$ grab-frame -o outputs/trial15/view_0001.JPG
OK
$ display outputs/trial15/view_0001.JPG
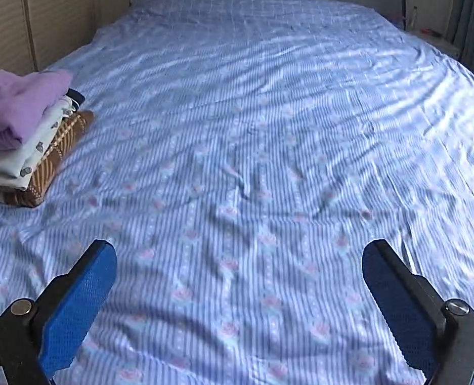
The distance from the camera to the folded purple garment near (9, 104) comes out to 35.1 cm.
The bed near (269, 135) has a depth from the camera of 55.6 cm.
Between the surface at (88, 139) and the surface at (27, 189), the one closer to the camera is the surface at (27, 189).
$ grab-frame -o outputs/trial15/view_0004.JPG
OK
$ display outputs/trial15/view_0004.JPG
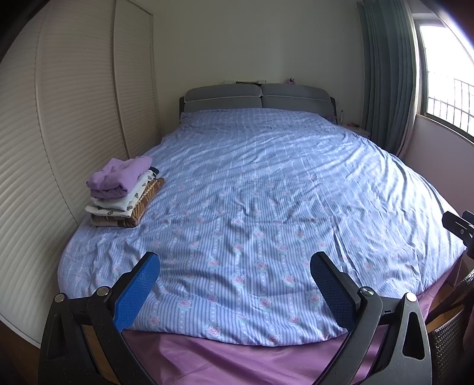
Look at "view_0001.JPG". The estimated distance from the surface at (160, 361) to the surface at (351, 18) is 167.1 cm.
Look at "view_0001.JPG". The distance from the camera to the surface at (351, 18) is 136.5 cm.
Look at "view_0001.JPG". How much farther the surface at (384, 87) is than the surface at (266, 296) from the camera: 39.3 cm.
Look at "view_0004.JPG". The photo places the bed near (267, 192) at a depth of 57.1 cm.
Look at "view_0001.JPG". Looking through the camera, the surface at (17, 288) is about 31.9 cm away.
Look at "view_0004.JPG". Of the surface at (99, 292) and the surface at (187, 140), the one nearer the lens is the surface at (99, 292).
